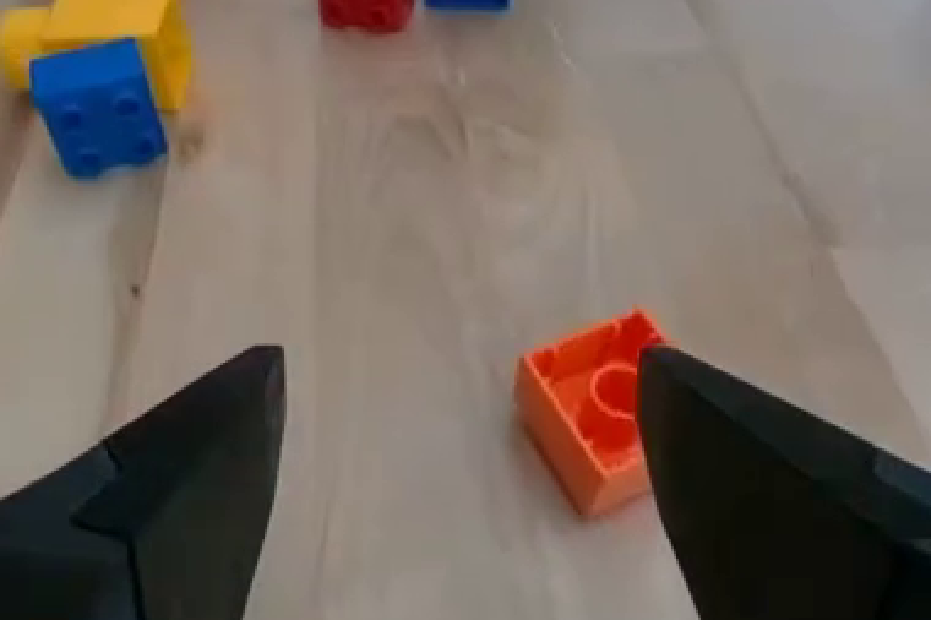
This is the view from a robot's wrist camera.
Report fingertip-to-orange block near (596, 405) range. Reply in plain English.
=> 0.067 meters.
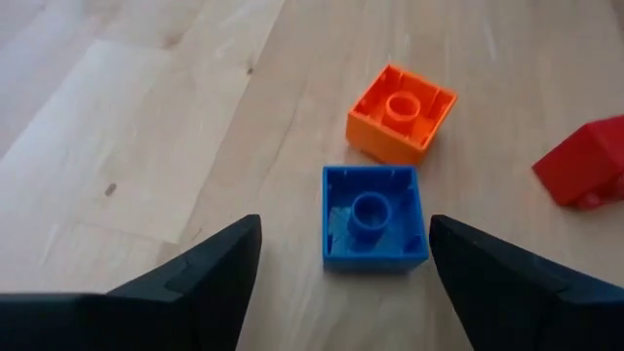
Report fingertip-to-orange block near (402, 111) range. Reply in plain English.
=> 0.056 meters.
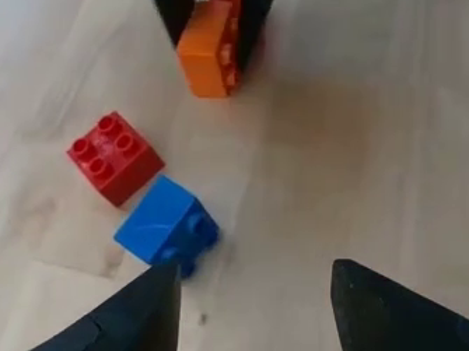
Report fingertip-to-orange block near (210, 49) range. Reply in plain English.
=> 0.126 meters.
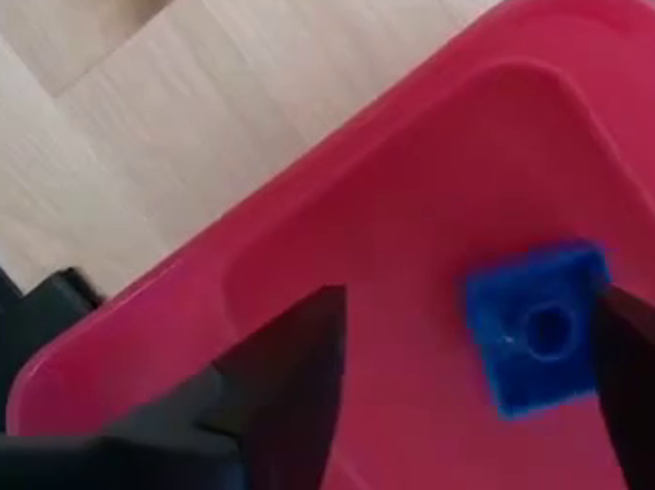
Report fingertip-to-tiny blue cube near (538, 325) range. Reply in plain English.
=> 0.039 meters.
